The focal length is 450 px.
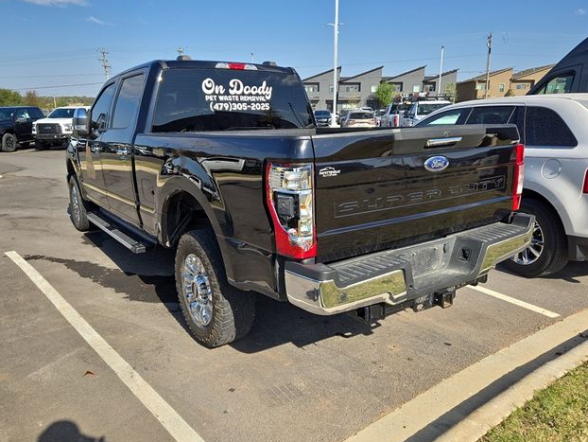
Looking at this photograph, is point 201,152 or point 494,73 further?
point 494,73

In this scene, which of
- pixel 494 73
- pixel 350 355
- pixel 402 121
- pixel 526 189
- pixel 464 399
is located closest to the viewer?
pixel 464 399

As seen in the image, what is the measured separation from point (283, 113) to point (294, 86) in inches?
13.4

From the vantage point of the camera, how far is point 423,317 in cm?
395

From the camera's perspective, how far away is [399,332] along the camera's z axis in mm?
3687

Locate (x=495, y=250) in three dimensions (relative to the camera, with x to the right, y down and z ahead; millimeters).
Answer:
(1378, 200, 3036)

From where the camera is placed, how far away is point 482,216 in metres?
3.34

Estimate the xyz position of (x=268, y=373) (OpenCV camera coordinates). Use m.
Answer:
(-0.18, 1.07, 3.15)

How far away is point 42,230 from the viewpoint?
7.03 metres

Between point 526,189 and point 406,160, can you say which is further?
point 526,189

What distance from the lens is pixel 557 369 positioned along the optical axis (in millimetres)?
3015

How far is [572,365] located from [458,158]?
1630mm

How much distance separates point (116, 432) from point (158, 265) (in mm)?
2900

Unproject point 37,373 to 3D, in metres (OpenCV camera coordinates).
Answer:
(-1.80, 1.07, 3.14)

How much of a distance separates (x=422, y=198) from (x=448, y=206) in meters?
0.30

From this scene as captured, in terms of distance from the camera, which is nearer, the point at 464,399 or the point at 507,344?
the point at 464,399

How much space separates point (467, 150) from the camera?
3.03m

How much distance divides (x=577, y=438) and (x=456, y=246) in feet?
4.16

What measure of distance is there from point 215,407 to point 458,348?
188cm

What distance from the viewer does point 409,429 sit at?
2560 millimetres

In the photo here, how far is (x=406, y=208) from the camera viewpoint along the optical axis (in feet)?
9.14

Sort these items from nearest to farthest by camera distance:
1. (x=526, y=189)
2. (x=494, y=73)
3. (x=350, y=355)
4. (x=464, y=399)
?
(x=464, y=399) → (x=350, y=355) → (x=526, y=189) → (x=494, y=73)

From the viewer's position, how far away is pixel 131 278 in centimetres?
491
